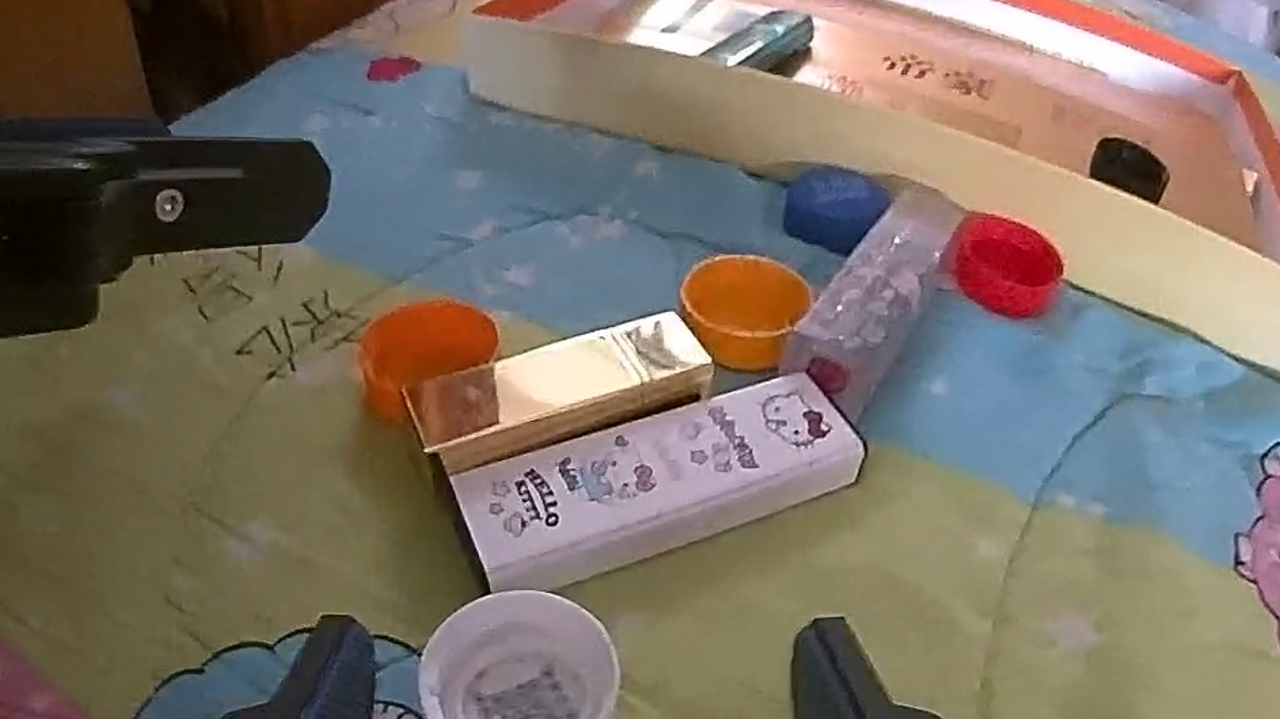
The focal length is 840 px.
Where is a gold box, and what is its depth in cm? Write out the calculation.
Location: (559, 385)
Edges: (417, 434), (703, 347)
Apparent size = √((703 - 417)² + (434 - 347)²) = 299 px
Actual size ≈ 5.9 cm
Distance = focal length · actual size / apparent size = 840 · 5.9 / 299 = 16.6 cm
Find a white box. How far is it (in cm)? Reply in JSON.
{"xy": [661, 483], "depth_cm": 15.0}
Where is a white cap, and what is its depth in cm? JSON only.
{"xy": [521, 687], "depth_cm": 12.7}
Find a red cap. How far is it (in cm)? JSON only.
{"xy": [1010, 263], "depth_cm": 21.0}
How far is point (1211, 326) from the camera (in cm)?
19.3
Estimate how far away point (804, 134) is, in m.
0.232
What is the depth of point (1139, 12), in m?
0.480
